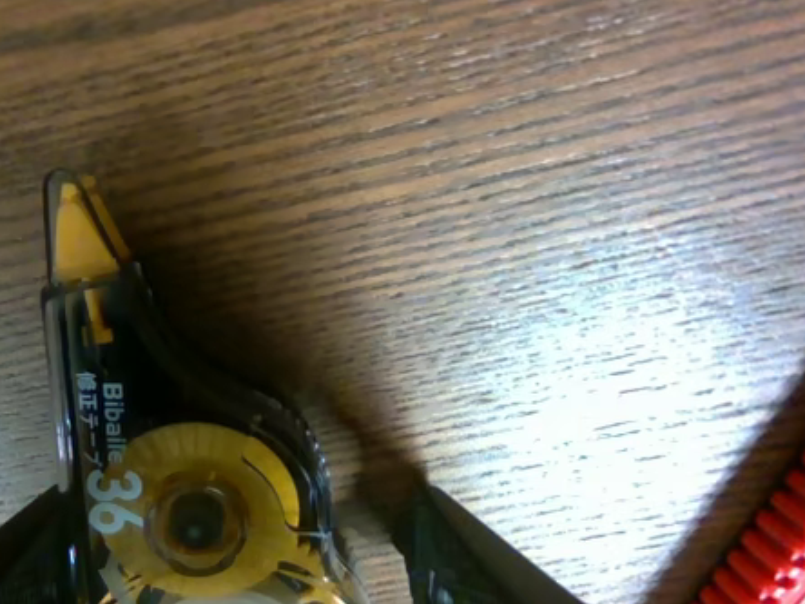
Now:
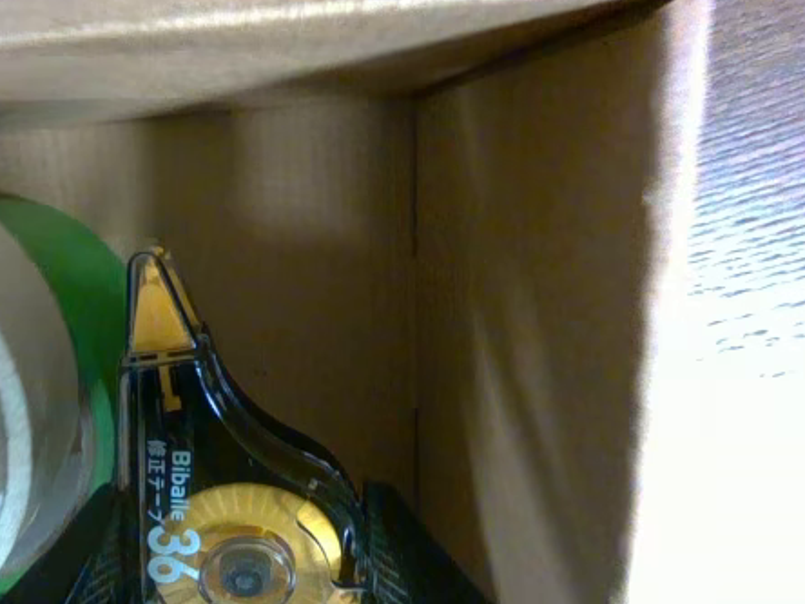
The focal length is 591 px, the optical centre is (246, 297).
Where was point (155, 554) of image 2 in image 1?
moved
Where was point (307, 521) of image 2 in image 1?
moved
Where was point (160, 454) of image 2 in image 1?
moved
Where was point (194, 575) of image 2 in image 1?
moved
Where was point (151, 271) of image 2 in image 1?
moved
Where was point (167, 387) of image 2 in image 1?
moved
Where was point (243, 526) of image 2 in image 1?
moved
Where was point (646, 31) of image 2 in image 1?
out of view
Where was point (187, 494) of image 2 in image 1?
moved
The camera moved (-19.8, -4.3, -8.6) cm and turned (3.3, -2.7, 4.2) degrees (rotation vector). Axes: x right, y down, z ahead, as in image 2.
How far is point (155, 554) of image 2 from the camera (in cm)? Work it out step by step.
Match in image 1: it moved, so can't triangulate
Depth by eye ≈ 8.3 cm
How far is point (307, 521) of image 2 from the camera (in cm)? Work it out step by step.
Match in image 1: it moved, so can't triangulate
Depth by eye ≈ 8.2 cm
